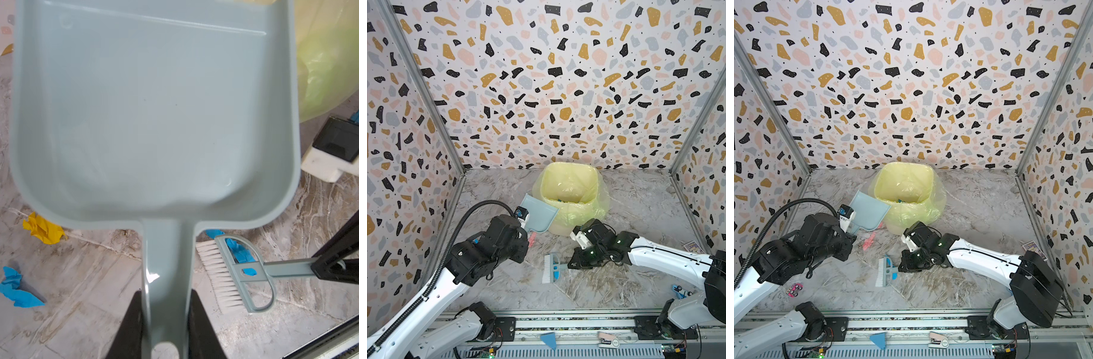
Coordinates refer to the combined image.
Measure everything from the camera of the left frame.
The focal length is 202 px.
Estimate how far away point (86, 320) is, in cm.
30.4
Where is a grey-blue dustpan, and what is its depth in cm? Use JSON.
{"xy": [152, 108], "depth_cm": 10.4}
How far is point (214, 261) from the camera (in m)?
0.314
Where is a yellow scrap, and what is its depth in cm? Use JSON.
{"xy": [44, 229], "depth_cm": 33.5}
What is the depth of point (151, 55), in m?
0.103
